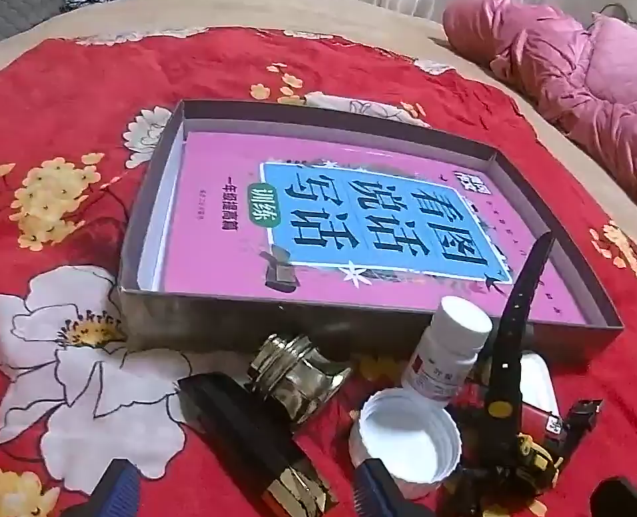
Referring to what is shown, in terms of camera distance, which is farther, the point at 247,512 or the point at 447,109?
the point at 447,109

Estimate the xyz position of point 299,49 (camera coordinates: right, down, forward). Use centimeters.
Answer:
(-1.4, -31.2, 55.0)

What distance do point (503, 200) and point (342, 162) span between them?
154mm

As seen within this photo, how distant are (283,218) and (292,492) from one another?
0.555 feet

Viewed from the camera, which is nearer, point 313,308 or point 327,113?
point 313,308

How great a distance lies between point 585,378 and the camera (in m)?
0.229

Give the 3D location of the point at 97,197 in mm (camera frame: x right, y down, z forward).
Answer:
(-143, -48, 244)

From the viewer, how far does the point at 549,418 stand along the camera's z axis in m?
0.168

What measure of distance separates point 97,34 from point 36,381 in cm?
69.0

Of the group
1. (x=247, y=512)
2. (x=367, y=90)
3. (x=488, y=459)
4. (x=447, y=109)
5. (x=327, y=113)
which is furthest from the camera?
(x=447, y=109)

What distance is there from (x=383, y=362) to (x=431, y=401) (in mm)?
36

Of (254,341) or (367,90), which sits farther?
(367,90)

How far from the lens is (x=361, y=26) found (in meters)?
0.956

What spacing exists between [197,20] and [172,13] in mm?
116

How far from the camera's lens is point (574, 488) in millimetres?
165

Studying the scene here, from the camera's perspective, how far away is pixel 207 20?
2.347 feet

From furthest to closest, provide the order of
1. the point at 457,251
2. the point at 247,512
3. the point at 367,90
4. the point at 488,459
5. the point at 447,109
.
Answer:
the point at 447,109
the point at 367,90
the point at 457,251
the point at 488,459
the point at 247,512

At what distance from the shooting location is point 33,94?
0.364 meters

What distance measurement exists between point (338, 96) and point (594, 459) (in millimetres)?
412

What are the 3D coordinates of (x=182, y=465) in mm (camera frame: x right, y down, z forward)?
(-51, 78, 134)

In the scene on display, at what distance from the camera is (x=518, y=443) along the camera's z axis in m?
0.147

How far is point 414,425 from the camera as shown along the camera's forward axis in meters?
0.178

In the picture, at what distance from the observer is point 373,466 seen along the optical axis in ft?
0.340
